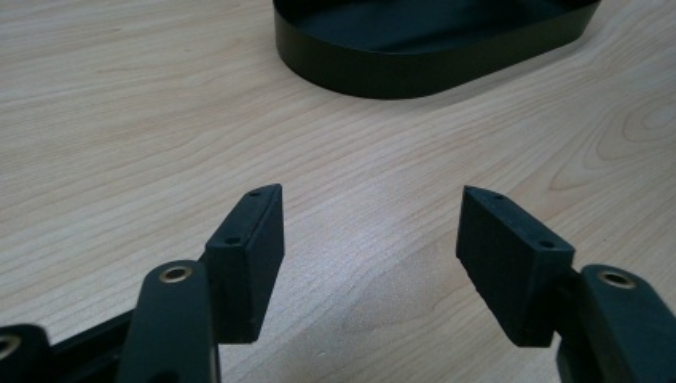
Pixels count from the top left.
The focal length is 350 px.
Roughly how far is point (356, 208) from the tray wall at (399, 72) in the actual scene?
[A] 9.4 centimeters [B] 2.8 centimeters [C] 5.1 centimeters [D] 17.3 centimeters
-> A
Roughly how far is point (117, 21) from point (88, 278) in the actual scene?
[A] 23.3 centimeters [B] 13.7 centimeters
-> A
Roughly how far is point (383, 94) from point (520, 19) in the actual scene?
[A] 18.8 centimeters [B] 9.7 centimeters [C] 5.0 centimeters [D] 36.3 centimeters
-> A
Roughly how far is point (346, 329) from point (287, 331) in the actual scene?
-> 2.2 centimeters
